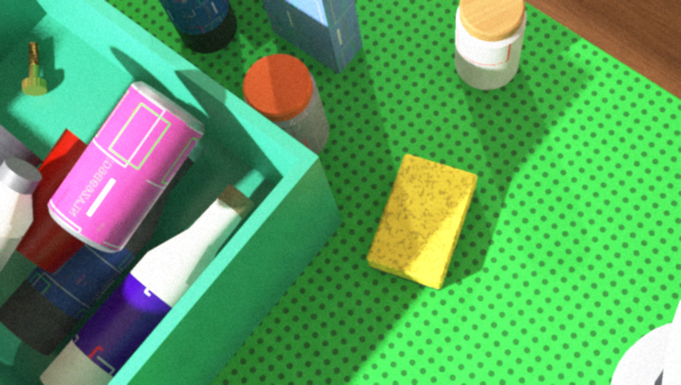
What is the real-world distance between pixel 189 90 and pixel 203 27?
13.3cm

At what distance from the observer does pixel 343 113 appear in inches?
33.94

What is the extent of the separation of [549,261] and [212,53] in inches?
15.29

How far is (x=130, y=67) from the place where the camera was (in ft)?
2.800

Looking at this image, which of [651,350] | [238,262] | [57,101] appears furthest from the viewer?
[57,101]

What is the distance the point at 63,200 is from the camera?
0.670m

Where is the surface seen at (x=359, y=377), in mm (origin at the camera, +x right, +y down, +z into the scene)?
(16, 161, 779)

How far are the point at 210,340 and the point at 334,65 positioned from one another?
0.979 feet

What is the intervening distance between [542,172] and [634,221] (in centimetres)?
9.2

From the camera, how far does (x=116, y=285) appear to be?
0.827 metres

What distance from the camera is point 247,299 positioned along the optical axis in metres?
0.734

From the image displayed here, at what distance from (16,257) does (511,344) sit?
1.531 ft

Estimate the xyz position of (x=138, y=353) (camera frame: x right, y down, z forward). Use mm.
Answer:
(-143, 114, 633)

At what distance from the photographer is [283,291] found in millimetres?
803

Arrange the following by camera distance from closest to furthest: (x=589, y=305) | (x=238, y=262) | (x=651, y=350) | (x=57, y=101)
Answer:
(x=238, y=262), (x=651, y=350), (x=589, y=305), (x=57, y=101)

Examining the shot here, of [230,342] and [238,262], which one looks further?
[230,342]

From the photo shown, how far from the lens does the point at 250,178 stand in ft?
2.781

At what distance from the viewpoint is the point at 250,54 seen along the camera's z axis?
894mm

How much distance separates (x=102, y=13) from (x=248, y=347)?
0.314 m

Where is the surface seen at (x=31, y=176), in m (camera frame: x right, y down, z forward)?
(-0.234, -0.012, 0.678)

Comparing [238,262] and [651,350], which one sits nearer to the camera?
[238,262]

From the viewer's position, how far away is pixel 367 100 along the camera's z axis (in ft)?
2.834
